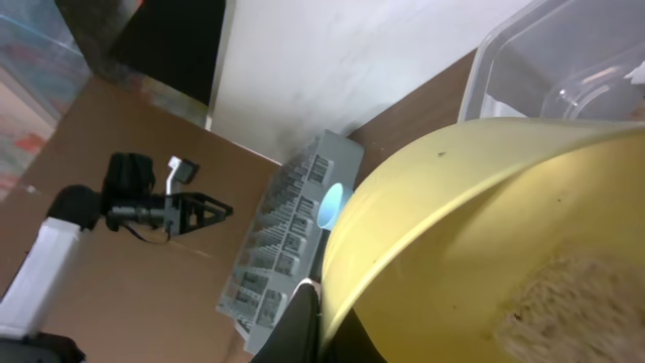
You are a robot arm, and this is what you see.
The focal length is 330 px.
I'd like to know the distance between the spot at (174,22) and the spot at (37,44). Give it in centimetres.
Roughly 62.2 cm.
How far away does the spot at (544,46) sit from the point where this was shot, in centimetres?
27.6 cm, roughly.
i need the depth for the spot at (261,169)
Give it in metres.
The spot at (261,169) sits about 1.243 m away.
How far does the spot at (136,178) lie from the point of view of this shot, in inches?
23.3 in or so.
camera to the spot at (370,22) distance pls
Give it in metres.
The depth is 0.526 m.
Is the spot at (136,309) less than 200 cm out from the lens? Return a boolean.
true
